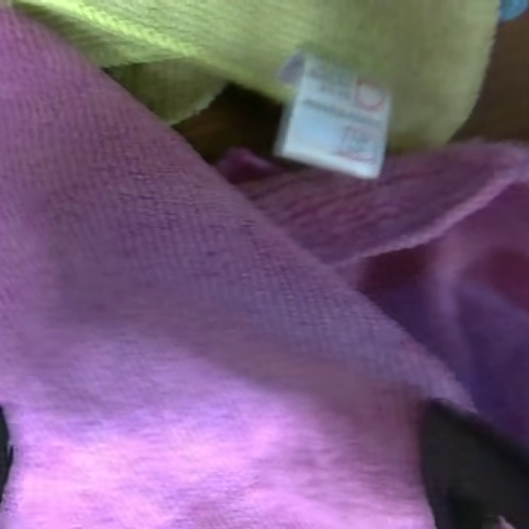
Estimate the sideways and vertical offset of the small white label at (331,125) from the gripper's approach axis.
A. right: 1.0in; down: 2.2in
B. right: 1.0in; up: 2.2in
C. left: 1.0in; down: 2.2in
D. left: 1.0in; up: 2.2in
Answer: B
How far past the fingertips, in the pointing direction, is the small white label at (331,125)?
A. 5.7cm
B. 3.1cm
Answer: B
